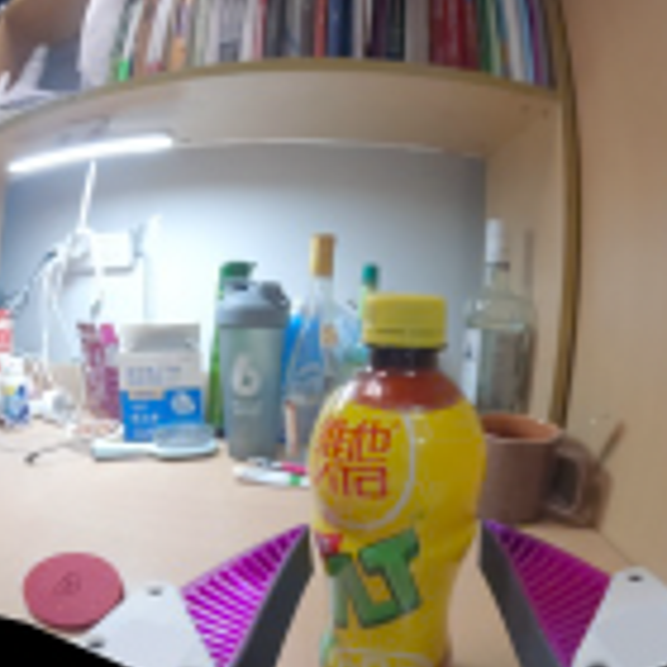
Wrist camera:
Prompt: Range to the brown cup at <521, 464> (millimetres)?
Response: 337

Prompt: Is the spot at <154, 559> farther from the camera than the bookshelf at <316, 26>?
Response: no

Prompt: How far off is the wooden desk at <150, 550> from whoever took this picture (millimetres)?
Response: 290

